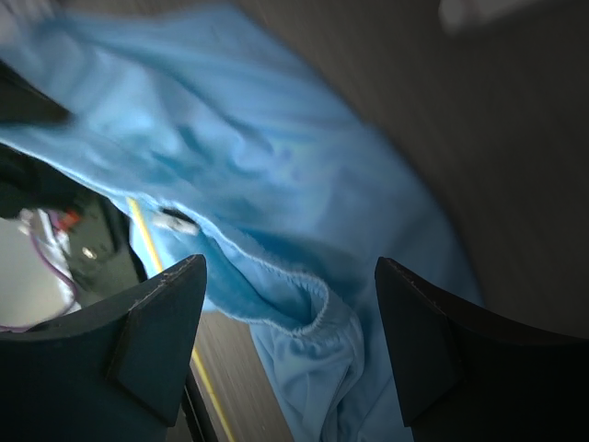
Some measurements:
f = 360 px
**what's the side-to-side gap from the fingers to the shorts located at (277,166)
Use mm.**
It comes to 13 millimeters left.

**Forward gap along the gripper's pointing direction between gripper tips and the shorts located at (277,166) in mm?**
146 millimeters.

